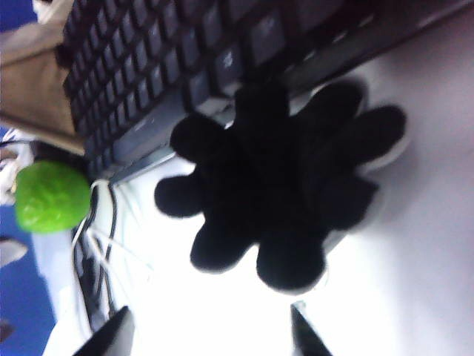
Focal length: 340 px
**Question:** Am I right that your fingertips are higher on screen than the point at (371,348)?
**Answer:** Yes.

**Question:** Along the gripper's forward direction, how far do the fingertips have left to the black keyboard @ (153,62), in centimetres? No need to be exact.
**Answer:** Estimated 13cm.

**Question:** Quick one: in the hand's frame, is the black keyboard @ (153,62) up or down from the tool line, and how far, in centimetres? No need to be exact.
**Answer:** Go 4cm up.

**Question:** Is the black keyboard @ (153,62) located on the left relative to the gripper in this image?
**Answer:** Yes

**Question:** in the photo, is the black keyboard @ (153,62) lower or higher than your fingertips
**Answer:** In the photo, the black keyboard @ (153,62) appears higher than the fingertips.

